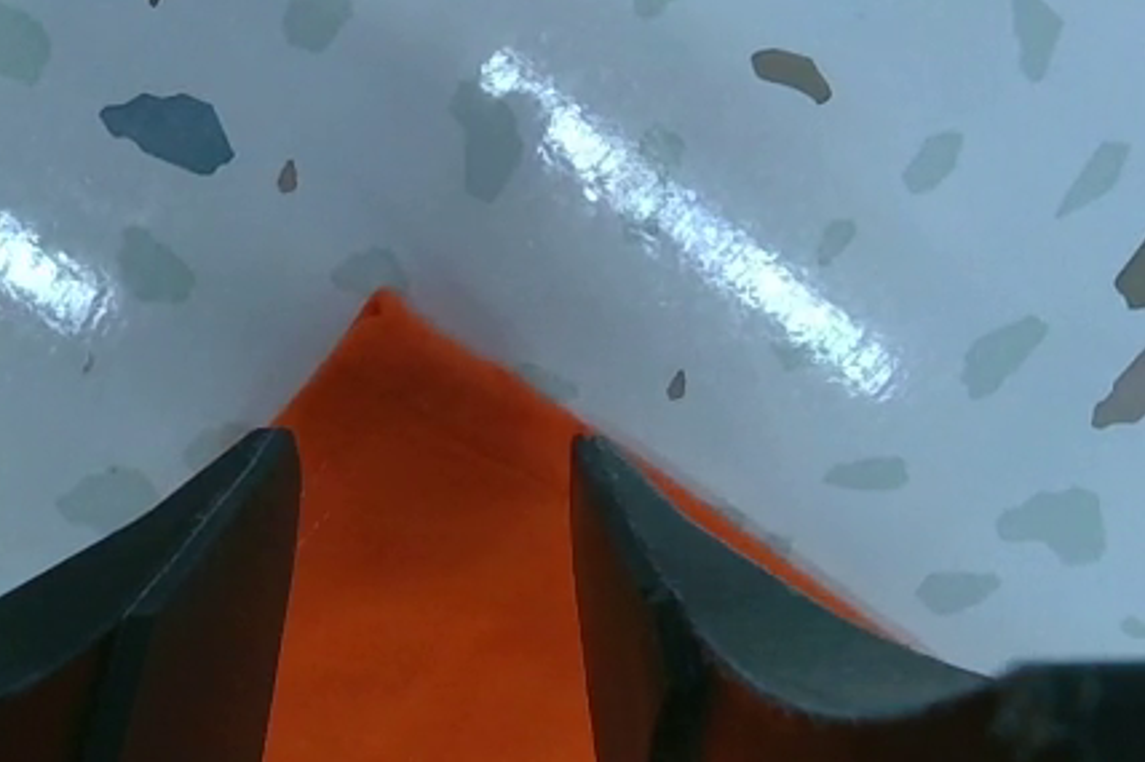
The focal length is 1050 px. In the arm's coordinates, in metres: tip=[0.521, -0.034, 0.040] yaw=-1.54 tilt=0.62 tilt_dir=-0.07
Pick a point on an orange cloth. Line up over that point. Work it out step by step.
Orange cloth: pixel (432, 757)
Where the gripper would land: (426, 401)
Offset right in the picture ≈ 0.000 m
Offset up in the picture ≈ -0.068 m
Picture right, in the arm's axes = (cos(yaw), sin(yaw)) = (cos(-1.54), sin(-1.54)) = (0.031, -1.000)
Picture up, in the arm's axes = (-sin(yaw), cos(yaw)) = (1.000, 0.031)
Move = offset right · picture right + offset up · picture up = 0.000 · (0.031, -1.000) + (-0.068) · (1.000, 0.031) = (-0.068, -0.002) m
Target = tip + move = (0.521, -0.034) + (-0.068, -0.002) = (0.453, -0.036) m
Distance to move = √((-0.068)² + (-0.002)²) = 0.068 m
Lined up before the move (within 0.02 m)? 0.068 ≥ 0.02, so no
